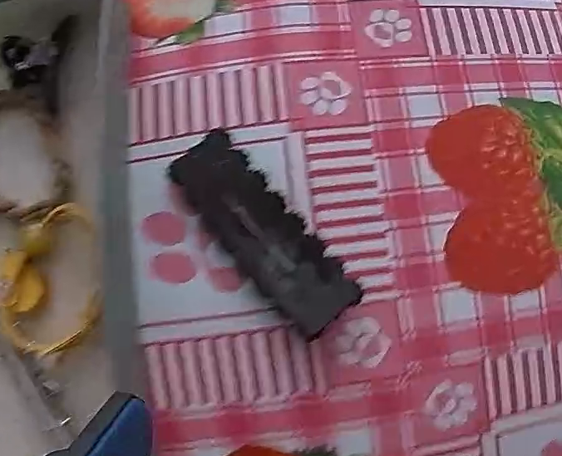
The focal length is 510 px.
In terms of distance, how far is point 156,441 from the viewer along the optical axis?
0.575ft

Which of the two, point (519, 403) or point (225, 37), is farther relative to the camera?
point (225, 37)

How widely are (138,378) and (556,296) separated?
160mm

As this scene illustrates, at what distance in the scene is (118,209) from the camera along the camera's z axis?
17.1cm

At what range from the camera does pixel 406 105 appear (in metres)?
0.192

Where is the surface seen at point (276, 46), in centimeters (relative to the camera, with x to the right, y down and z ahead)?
(-0.3, -7.2, 19.5)

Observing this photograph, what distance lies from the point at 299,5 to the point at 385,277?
0.116 metres

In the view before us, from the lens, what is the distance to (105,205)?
0.521 feet

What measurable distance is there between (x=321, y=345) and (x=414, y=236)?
5.3cm

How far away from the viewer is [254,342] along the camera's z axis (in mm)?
180

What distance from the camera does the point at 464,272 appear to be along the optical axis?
0.596ft

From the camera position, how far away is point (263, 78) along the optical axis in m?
0.193

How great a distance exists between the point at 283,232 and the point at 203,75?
0.233ft

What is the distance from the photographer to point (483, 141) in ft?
0.620

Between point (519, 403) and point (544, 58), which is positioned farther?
point (544, 58)

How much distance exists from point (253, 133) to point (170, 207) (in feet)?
0.134

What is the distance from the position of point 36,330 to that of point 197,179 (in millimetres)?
84

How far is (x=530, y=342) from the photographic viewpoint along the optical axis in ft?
0.580

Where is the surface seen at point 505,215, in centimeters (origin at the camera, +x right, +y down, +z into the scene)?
(8.6, -0.5, 18.4)

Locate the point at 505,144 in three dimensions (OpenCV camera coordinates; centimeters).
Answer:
(8.8, -3.4, 18.9)
